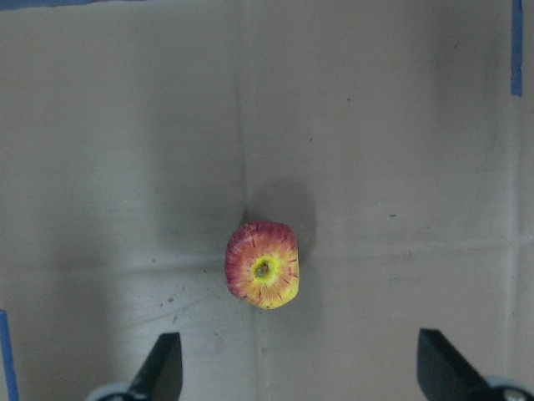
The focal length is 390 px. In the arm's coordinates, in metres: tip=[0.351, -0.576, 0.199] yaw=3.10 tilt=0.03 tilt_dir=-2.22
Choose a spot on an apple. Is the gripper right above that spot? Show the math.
Apple: pixel (262, 251)
Where the gripper would land: (282, 264)
Gap right in the picture: about -0.015 m
Gap up in the picture: about 0.011 m
Picture right, in the arm's axes = (cos(yaw), sin(yaw)) = (cos(3.10), sin(3.10)) = (-0.999, 0.042)
Picture up, in the arm's axes = (-sin(yaw), cos(yaw)) = (-0.042, -0.999)
Move = gap right * picture right + gap up * picture up = -0.015 * (-0.999, 0.042) + 0.011 * (-0.042, -0.999) = (0.015, -0.012) m
Target = tip + move = (0.351, -0.576) + (0.015, -0.012) = (0.366, -0.588) m
Distance to move = sqrt(0.015^2 + (-0.012)^2) = 0.019 m
Lined up (within 0.02 m)? 0.019 < 0.02, so yes
